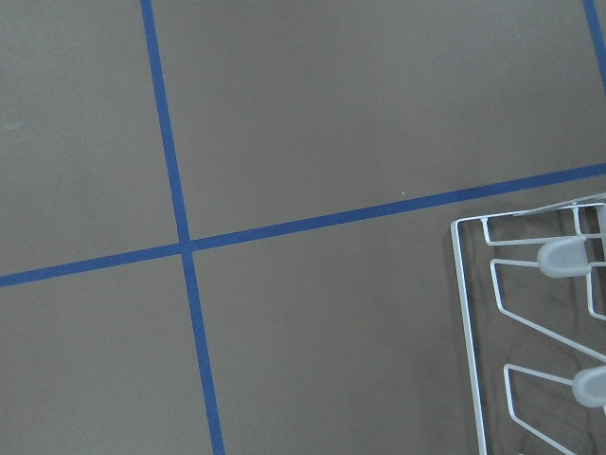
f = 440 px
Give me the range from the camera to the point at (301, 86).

16.0 inches.

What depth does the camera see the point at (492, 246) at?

15.3 inches.

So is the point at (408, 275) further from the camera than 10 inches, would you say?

Yep.

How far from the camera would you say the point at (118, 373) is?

15.6 inches.

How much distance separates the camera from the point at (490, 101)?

15.7 inches.

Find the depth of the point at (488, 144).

15.6 inches.

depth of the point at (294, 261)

15.6 inches.

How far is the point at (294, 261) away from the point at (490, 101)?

9.0 inches.

